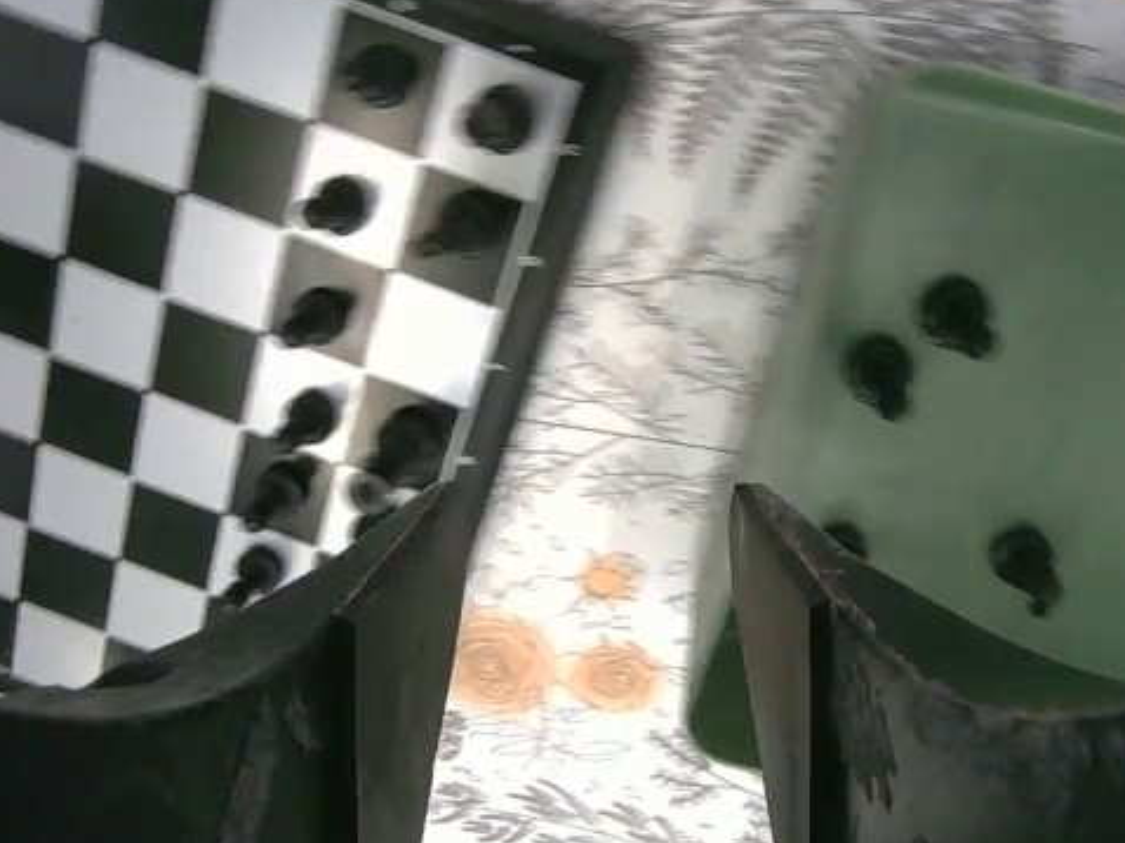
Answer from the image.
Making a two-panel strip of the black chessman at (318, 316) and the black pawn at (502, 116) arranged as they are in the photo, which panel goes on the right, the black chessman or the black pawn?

The black pawn.

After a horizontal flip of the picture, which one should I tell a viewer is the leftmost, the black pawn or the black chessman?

The black pawn.

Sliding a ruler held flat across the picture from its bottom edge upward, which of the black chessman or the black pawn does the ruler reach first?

The black chessman.

